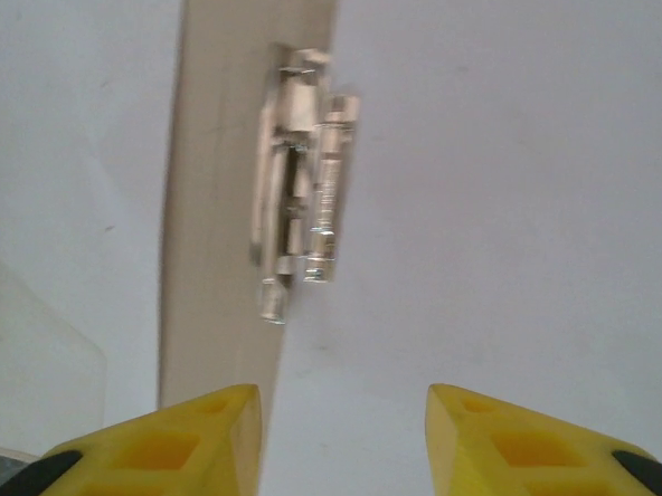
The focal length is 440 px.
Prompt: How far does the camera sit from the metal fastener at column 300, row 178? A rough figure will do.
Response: roughly 0.17 m

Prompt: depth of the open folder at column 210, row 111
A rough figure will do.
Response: roughly 0.17 m

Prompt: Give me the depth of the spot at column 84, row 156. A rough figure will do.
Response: roughly 0.18 m

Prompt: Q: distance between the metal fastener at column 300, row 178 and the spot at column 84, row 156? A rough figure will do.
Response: roughly 0.09 m

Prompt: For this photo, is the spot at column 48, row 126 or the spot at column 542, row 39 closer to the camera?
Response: the spot at column 542, row 39

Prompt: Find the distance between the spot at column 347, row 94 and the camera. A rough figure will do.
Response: roughly 0.16 m

